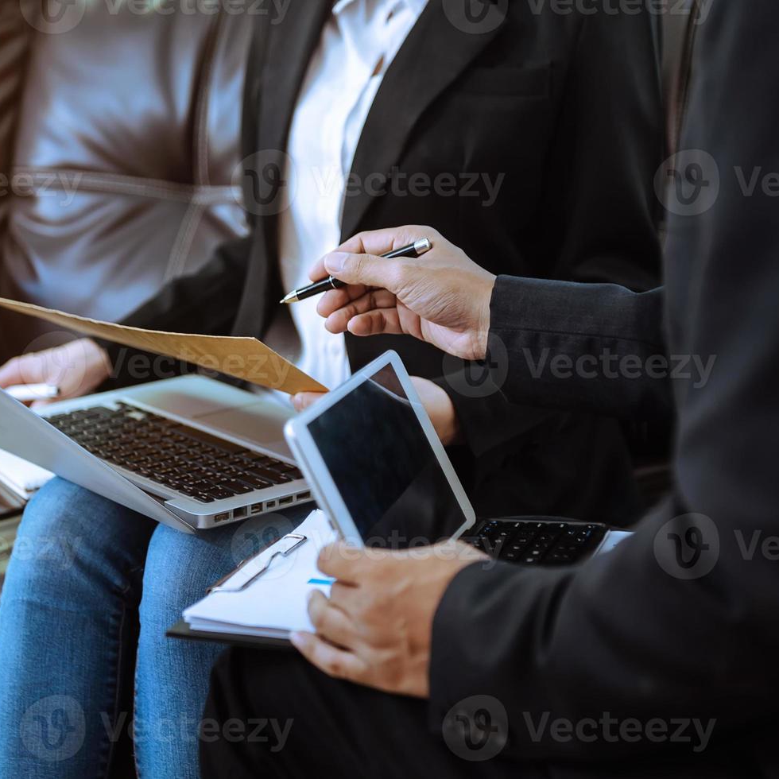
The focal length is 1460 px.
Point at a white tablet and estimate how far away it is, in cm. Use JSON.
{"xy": [378, 461], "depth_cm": 86.8}
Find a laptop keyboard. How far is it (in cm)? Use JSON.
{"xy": [172, 453], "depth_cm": 109.7}
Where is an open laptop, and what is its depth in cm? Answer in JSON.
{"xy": [111, 433], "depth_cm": 113.8}
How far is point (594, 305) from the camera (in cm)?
96.2
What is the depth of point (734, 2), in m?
0.697
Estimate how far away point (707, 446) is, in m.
0.705
